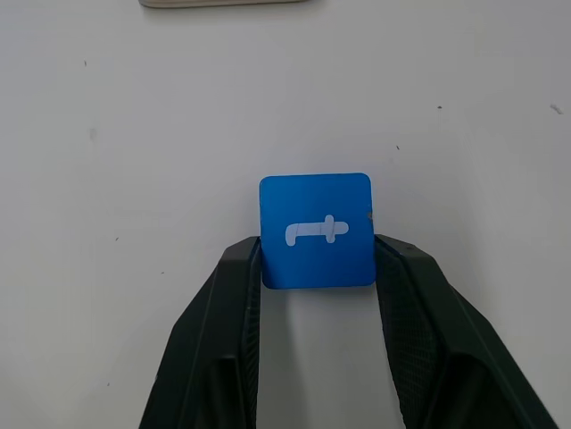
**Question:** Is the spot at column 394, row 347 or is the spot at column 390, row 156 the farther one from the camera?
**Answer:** spot at column 390, row 156

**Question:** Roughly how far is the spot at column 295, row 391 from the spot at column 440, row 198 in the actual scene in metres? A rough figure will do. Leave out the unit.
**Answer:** 0.07

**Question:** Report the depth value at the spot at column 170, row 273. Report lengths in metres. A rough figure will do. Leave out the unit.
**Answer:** 0.11

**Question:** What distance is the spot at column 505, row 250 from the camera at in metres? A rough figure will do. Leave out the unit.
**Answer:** 0.11

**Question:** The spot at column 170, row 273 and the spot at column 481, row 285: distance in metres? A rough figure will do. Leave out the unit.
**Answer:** 0.10

